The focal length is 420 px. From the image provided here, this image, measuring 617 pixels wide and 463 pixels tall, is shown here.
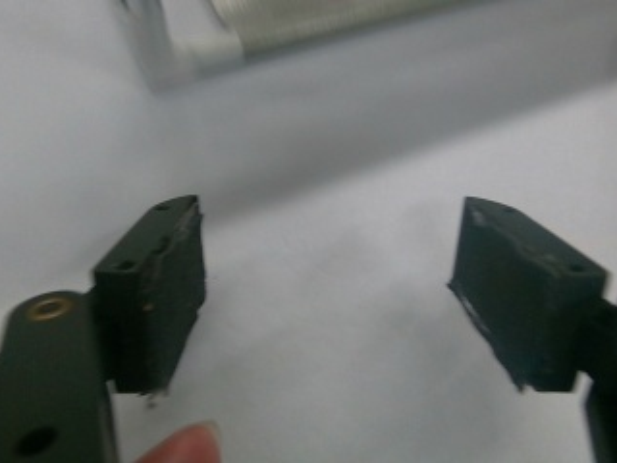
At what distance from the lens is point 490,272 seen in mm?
85

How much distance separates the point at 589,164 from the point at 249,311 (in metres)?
0.127

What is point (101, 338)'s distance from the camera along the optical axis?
2.64 inches

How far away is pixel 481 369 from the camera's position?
110 mm

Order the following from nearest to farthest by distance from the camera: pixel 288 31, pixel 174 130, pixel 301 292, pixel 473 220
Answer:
1. pixel 473 220
2. pixel 301 292
3. pixel 174 130
4. pixel 288 31

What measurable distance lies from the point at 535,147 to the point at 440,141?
3.4 cm

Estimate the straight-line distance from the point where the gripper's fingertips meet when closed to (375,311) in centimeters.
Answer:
3.1

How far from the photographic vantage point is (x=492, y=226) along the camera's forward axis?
0.278ft

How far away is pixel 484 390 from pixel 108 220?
11.4 cm

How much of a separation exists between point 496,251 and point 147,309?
0.217 feet

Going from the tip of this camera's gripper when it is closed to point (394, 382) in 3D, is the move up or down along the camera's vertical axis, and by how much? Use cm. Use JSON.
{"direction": "down", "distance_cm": 4.3}

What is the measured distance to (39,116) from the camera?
0.138m

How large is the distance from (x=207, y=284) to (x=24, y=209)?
60 mm

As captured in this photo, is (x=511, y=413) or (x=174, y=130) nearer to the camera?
(x=511, y=413)

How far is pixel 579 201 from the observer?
0.138 meters

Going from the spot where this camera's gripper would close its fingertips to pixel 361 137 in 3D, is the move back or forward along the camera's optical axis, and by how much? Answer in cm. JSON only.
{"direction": "forward", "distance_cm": 3.6}

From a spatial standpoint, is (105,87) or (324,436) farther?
(105,87)

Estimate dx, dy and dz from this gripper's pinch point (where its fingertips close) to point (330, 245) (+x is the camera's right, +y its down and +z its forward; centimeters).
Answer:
(0.3, 0.9, 1.6)

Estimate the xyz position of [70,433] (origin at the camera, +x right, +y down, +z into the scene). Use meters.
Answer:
(-0.028, 0.023, 0.048)

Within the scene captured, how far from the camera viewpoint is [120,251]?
74 mm

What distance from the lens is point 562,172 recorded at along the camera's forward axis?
0.143 meters

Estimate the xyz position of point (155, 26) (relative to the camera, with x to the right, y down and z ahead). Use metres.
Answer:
(-0.049, -0.065, 0.131)

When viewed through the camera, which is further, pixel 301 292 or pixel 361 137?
pixel 361 137

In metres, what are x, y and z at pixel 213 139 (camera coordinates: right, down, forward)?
(-0.032, -0.030, 0.138)

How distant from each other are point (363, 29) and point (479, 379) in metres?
0.137

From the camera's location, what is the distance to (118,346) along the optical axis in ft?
0.231

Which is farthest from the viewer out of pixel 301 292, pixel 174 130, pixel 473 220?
pixel 174 130
